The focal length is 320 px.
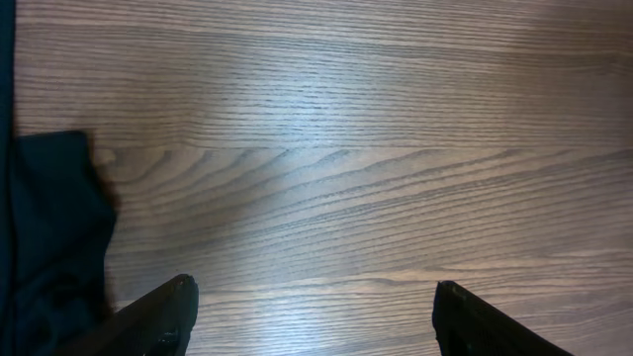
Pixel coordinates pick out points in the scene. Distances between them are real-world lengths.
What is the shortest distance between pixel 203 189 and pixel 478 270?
11.46 inches

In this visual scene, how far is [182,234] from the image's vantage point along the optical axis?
0.263 metres

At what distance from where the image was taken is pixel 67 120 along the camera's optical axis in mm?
231

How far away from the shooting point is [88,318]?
0.227 m

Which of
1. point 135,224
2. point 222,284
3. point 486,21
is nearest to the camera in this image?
point 135,224

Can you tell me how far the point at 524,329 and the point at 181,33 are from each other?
0.269 m

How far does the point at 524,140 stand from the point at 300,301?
27.9 centimetres

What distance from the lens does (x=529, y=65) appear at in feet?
1.048

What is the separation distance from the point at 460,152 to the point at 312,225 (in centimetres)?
16.3

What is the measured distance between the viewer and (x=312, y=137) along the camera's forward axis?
0.277m

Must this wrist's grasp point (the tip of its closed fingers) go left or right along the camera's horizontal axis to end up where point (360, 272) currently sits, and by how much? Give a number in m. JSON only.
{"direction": "right", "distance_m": 0.042}

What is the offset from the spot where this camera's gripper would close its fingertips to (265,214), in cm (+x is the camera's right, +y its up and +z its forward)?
(-4.4, 0.3, 18.2)

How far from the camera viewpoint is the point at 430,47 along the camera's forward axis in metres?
0.291

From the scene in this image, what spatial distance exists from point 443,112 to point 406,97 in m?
0.041

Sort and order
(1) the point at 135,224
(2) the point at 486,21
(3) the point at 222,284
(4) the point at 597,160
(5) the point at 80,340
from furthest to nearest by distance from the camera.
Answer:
(4) the point at 597,160
(2) the point at 486,21
(3) the point at 222,284
(1) the point at 135,224
(5) the point at 80,340

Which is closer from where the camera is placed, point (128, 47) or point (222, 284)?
point (128, 47)

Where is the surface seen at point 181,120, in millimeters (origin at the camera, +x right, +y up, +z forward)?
(-107, 46, 250)

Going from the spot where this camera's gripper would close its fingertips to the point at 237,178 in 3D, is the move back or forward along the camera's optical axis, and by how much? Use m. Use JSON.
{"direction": "forward", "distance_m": 0.172}

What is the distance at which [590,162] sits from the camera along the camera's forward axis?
0.358m

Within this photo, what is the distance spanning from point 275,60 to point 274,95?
2.7 cm

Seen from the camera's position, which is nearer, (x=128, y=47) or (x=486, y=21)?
(x=128, y=47)

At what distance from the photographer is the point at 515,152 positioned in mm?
331

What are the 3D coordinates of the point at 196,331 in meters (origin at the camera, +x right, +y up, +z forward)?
(-0.106, -0.133, 0.278)

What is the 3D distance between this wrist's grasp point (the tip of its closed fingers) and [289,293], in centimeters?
21.2

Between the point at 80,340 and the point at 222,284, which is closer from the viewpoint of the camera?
the point at 80,340

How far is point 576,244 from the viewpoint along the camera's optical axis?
0.371m

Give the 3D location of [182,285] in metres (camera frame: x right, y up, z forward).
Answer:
(-0.036, -0.029, 0.086)
